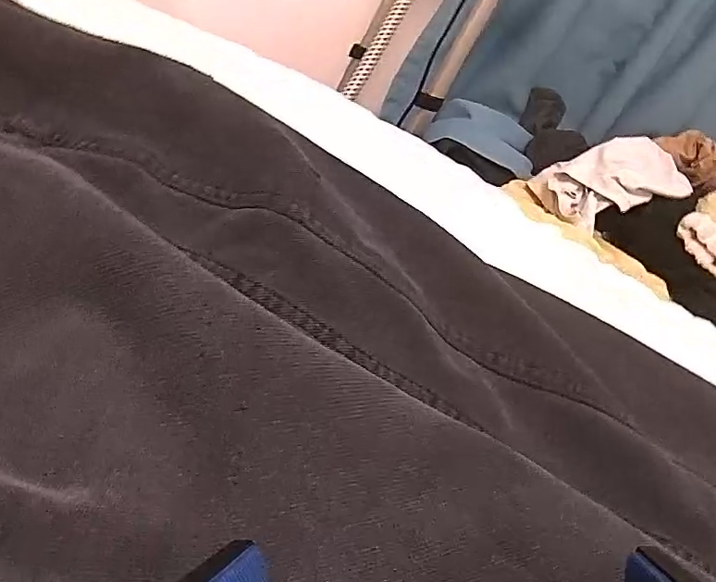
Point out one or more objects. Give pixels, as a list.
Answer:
- white bed [638, 298]

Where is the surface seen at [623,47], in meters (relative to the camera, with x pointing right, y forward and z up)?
(0.518, 1.284, 0.510)

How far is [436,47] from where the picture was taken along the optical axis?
44.34 inches

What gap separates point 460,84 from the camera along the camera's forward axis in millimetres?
1380

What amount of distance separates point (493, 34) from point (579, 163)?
1.352 ft

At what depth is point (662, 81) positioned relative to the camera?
4.225ft

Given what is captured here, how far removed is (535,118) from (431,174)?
1.010 m

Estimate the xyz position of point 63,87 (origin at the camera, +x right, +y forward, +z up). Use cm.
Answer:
(-12.7, 27.2, 9.0)

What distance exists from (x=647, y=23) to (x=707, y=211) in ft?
1.594

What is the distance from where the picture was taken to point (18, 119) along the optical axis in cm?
26.0

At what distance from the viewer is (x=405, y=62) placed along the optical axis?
1195 mm

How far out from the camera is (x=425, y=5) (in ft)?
3.960

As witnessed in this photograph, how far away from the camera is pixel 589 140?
1.365 metres

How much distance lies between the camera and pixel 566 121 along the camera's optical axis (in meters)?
1.382
